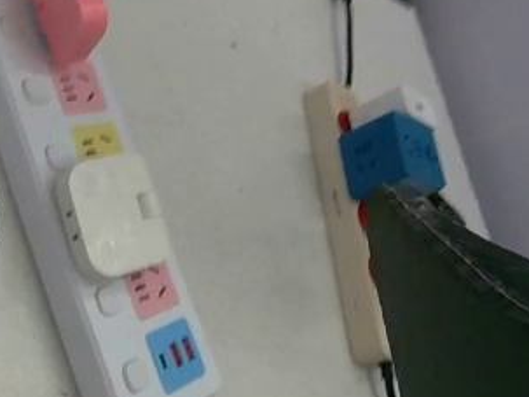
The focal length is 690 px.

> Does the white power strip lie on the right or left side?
left
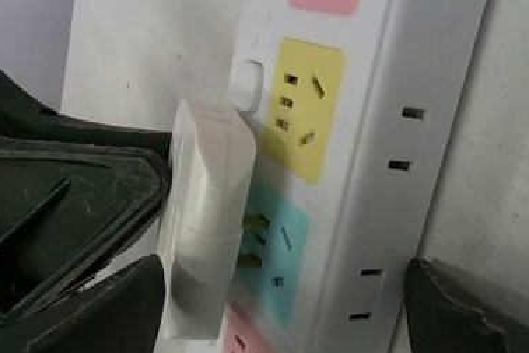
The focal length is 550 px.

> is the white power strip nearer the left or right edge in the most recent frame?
right
